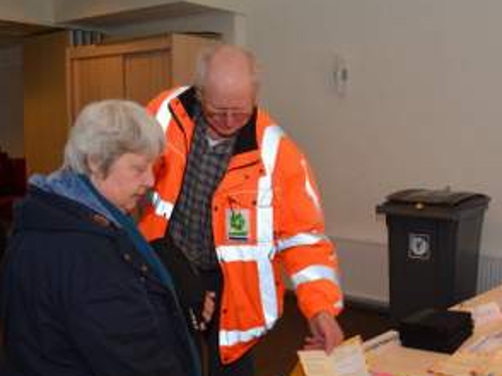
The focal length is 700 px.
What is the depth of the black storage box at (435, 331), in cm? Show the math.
Opposite edges: (397, 324), (471, 334)
Physical span: about 24.8 cm
Span in pixels = sqrt((471 - 397)^2 + (334 - 324)^2) = 75 px
Depth = focal length * physical span / span in pixels = 700 * 24.8 / 75 = 231.5 cm
